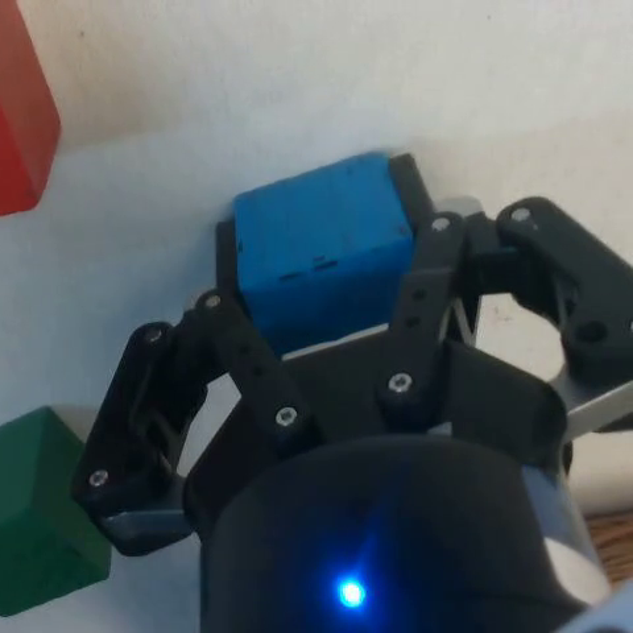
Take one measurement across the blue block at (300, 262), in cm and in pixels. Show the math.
Physical size ≈ 4.9 cm
Endpoints: (237, 283), (411, 226)
Size in the image = √((411 - 237)² + (283 - 226)²) = 183 px
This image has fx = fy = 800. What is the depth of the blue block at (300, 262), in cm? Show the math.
Distance = focal length · physical size / size in the image = 800 · 4.9 / 183 = 21.4 cm
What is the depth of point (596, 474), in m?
0.351
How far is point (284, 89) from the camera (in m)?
0.238
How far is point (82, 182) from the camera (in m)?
0.254
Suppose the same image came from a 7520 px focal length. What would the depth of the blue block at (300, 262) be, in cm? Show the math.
Distance = focal length · physical size / size in the image = 7520 · 4.9 / 183 = 201.4 cm
